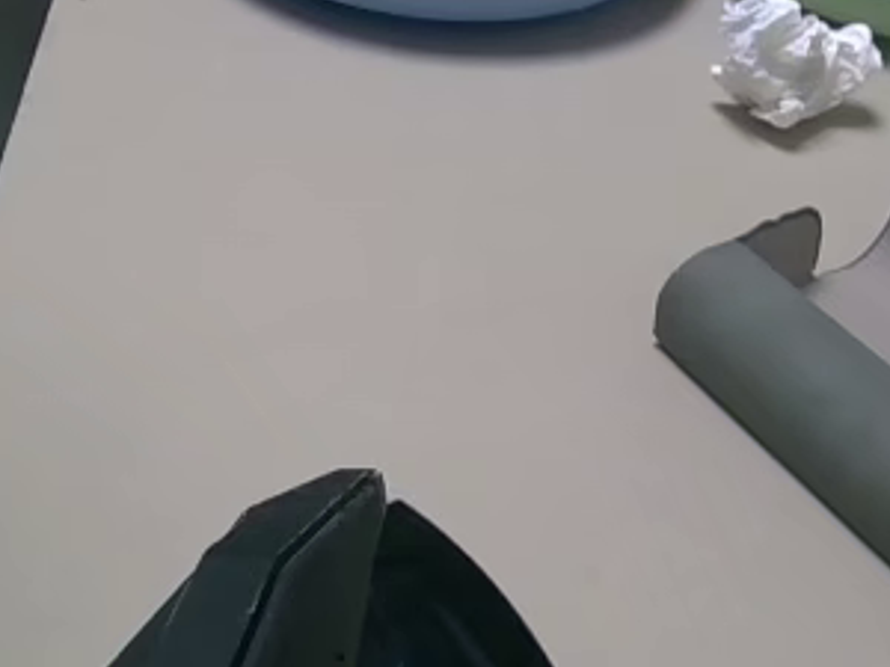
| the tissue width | 46 mm. |
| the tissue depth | 361 mm. |
